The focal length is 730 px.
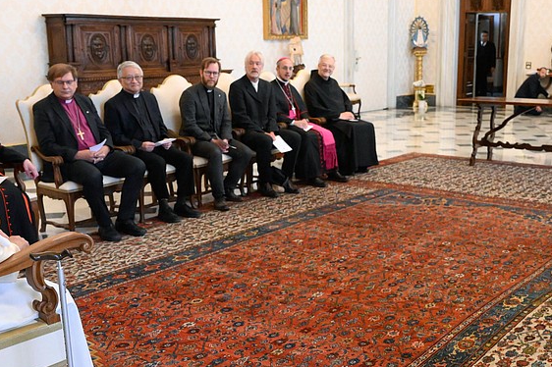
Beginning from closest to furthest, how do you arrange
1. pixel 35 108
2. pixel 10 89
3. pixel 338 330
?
pixel 338 330, pixel 35 108, pixel 10 89

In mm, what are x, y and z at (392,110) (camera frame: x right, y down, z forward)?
(2507, -1567, 15545)

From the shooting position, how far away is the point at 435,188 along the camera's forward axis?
24.4 ft

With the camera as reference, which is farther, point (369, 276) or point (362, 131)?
point (362, 131)

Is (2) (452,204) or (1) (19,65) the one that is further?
(1) (19,65)

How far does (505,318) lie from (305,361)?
1232mm

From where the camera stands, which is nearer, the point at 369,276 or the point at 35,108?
the point at 369,276

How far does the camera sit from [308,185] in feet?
25.6

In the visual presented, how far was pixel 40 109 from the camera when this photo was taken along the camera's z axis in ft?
19.6

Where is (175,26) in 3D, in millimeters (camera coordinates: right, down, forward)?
(-1333, -2098, 10072)

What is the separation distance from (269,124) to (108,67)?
2.68 m

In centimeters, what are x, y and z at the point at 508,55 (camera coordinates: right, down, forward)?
(493, -272, 1520)

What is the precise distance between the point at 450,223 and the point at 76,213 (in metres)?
3.45

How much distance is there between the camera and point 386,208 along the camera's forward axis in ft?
21.6

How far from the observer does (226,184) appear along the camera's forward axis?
712 centimetres

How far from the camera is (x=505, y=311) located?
13.4 ft

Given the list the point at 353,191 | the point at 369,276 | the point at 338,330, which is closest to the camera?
the point at 338,330

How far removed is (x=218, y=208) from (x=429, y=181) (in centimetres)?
248

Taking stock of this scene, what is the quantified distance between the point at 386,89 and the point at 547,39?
3427 mm

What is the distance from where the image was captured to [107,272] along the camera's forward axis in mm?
5009

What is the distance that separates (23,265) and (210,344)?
1.36 m

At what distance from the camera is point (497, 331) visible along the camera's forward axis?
3811mm

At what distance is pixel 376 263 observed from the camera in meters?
4.97
